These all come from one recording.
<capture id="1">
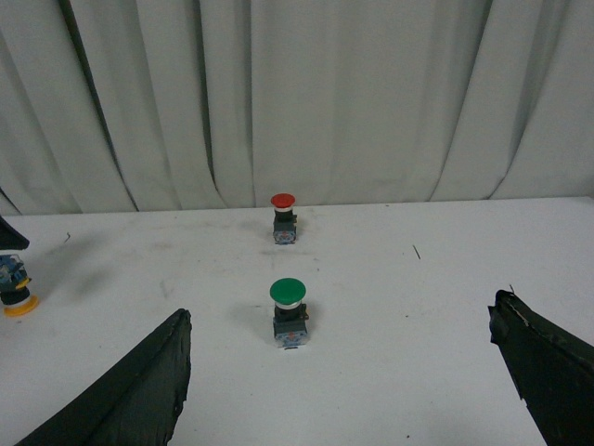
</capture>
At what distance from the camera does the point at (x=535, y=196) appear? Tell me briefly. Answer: Estimated at 27.8 inches.
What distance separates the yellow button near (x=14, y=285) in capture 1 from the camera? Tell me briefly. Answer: 18.0 inches.
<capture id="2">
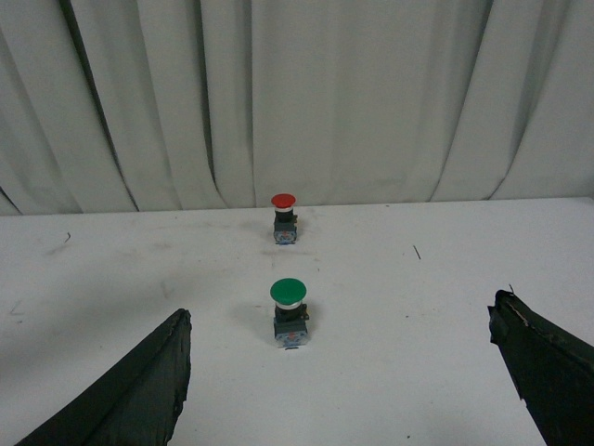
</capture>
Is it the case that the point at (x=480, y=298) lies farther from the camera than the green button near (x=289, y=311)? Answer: Yes
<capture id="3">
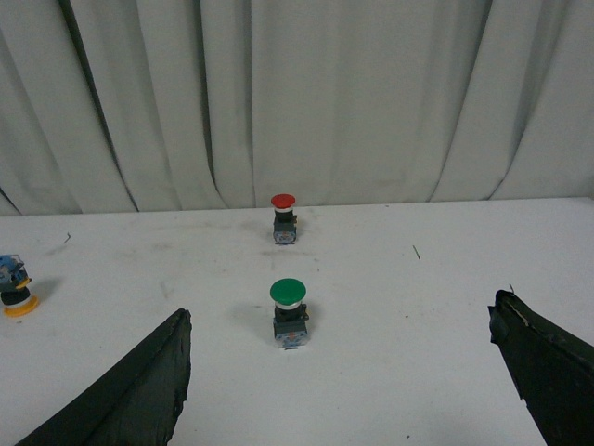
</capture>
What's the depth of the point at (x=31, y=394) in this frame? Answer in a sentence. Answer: It's roughly 14.9 inches from the lens.
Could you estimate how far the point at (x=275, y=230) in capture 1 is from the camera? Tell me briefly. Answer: About 23.1 inches.
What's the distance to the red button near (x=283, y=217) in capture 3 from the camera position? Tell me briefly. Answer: Approximately 22.7 inches.
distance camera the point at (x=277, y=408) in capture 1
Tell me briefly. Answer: 14.0 inches.
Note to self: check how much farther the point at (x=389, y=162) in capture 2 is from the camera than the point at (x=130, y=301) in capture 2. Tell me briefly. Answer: Around 6.0 inches, I think.
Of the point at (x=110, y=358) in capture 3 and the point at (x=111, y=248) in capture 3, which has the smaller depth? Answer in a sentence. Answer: The nearer one is the point at (x=110, y=358) in capture 3.
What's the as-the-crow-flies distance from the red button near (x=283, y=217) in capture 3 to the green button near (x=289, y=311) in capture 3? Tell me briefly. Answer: ~8.6 inches
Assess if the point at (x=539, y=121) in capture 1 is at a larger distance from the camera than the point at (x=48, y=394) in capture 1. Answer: Yes
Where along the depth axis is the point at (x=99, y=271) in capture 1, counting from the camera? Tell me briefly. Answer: Roughly 21.9 inches from the viewpoint.
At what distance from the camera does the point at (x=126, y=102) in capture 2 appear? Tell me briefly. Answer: Roughly 22.8 inches.
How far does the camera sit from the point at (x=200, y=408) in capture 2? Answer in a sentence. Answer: The depth is 14.1 inches.
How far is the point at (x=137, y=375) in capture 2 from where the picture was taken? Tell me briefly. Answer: Approximately 2.9 inches.
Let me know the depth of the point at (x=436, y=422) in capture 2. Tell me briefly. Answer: Estimated at 13.4 inches.
